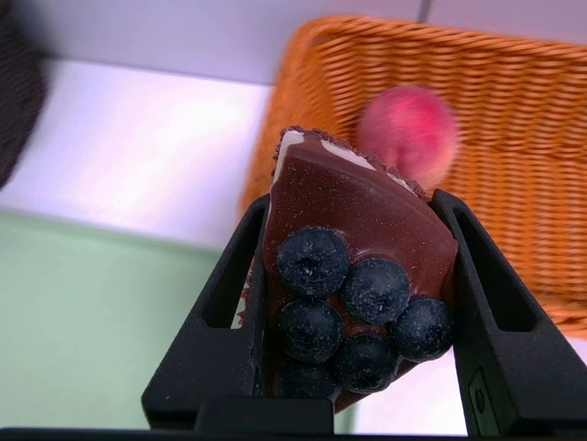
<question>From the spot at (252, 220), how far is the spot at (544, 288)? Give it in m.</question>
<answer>0.252 m.</answer>
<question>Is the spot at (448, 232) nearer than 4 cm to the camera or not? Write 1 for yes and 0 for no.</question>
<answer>0</answer>
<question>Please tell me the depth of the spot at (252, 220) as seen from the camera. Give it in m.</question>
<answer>0.105 m.</answer>
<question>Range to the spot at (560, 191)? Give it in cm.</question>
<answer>29.3 cm.</answer>
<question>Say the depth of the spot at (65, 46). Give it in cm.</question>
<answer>38.4 cm.</answer>
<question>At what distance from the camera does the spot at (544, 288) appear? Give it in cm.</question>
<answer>26.7 cm.</answer>
